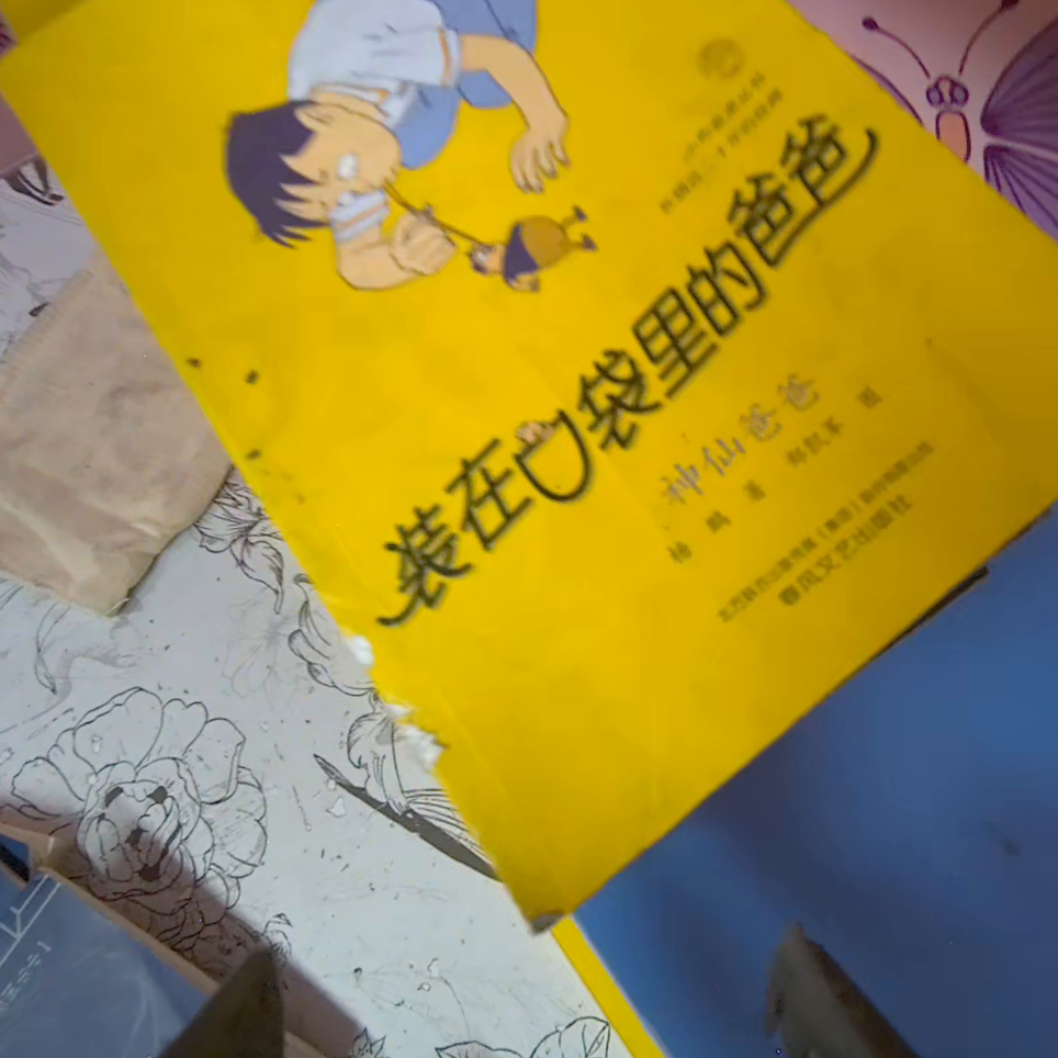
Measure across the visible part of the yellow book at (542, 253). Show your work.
Actual span ≈ 14.3 cm
Edge pixels: (260, 494), (809, 27)
Apparent span = √((809 - 260)² + (494 - 27)²) = 721 px
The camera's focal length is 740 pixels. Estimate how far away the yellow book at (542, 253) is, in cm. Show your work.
Distance from the camera = focal length × actual span / apparent span = 740 × 14.3 / 721 = 14.7 cm
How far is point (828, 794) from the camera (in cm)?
18.3
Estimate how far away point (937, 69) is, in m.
0.36
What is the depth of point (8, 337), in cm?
40.4
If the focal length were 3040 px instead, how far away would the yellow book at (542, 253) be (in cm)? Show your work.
Distance from the camera = focal length × actual span / apparent span = 3040 × 14.3 / 721 = 60.3 cm
